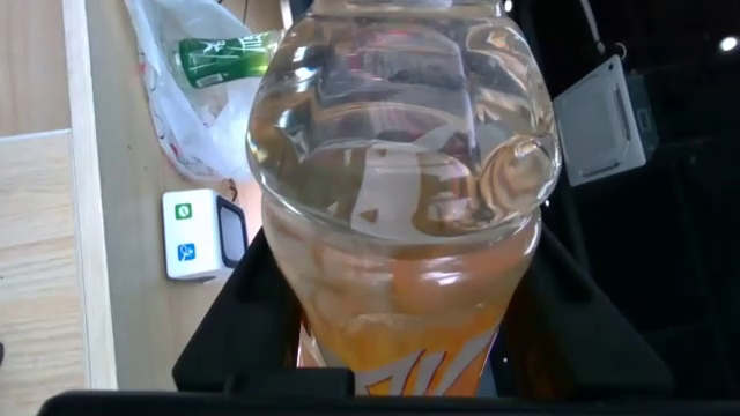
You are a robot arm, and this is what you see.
**Question:** pixel (153, 81) vs pixel (257, 72), which is further away
**Answer:** Pixel (257, 72).

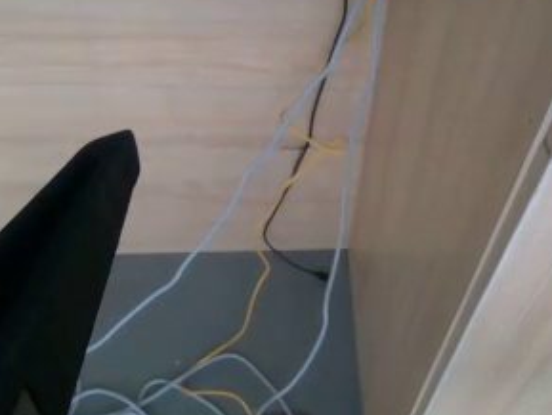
**Question:** pixel (52, 150) vs pixel (438, 48), which is further away
**Answer:** Pixel (52, 150).

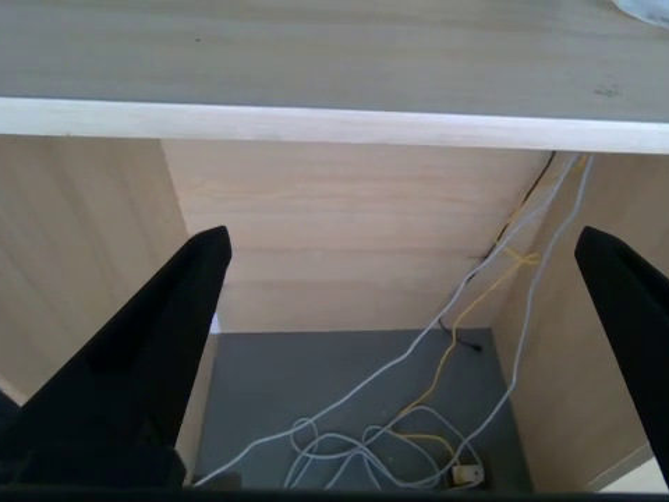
**Question:** pixel (38, 34) vs pixel (410, 441), which is further away
**Answer:** Pixel (410, 441).

